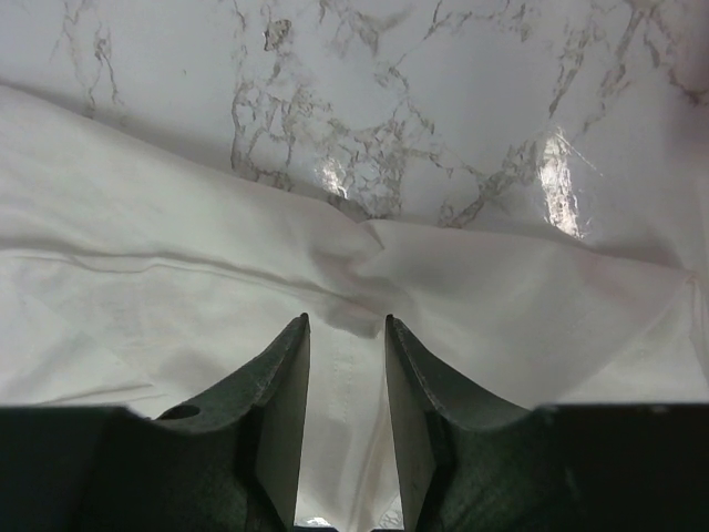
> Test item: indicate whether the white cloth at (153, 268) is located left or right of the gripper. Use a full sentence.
The lateral correction needed for the white cloth is to the left.
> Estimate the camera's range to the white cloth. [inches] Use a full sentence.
The distance between the lens and the white cloth is 7.7 inches.
